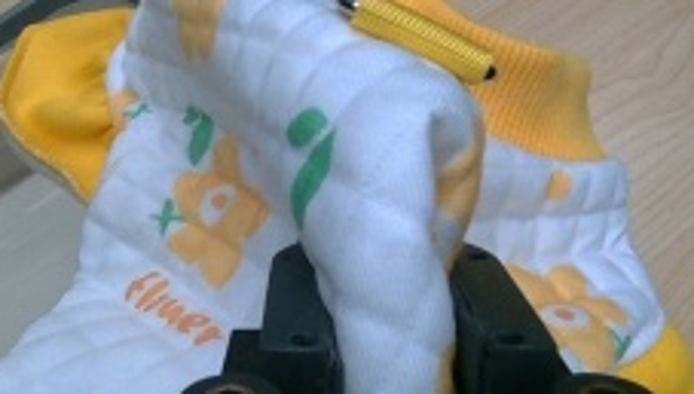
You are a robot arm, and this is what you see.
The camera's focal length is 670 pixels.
* **true distance the spot at pixel 524,129 to the spot at pixel 301,264:** 2.9 in
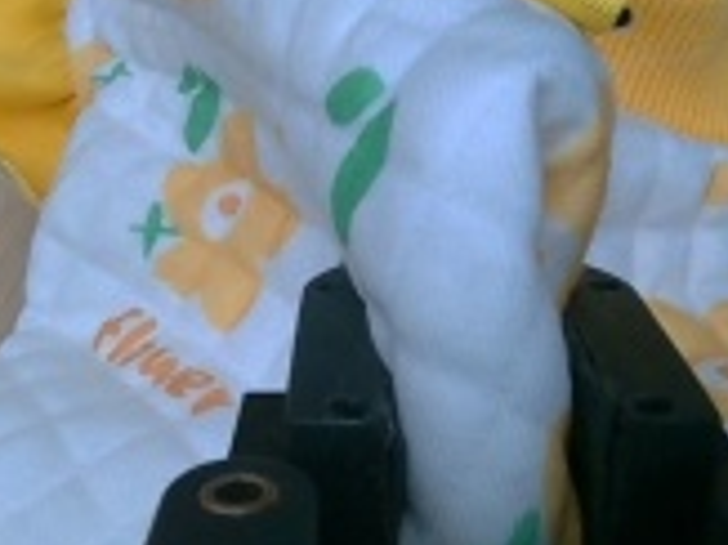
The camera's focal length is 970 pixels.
* **true distance the spot at pixel 649,234 to the spot at pixel 368,261:** 2.7 in
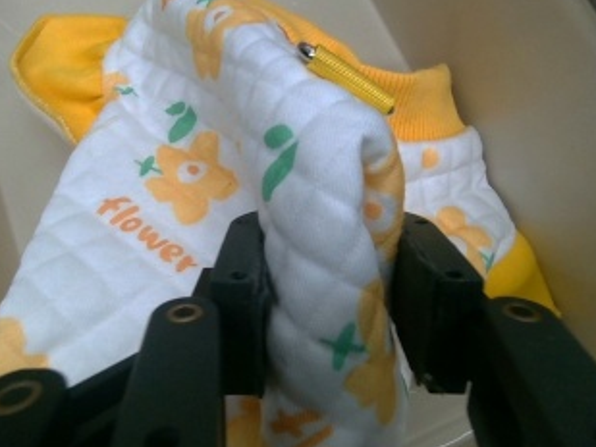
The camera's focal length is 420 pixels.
* **true distance the spot at pixel 357,41 to the spot at pixel 10,97:** 5.9 in
